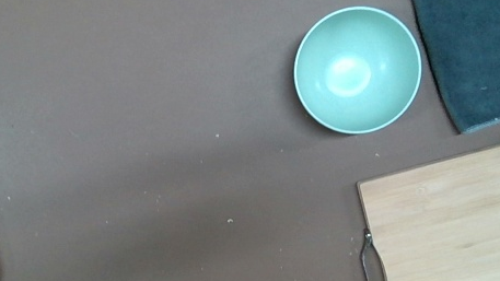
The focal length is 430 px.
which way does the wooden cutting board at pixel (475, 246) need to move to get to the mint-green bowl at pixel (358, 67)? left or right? Left
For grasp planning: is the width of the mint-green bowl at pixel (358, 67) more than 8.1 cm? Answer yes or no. Yes
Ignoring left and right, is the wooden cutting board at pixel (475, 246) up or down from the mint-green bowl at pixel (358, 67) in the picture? Down
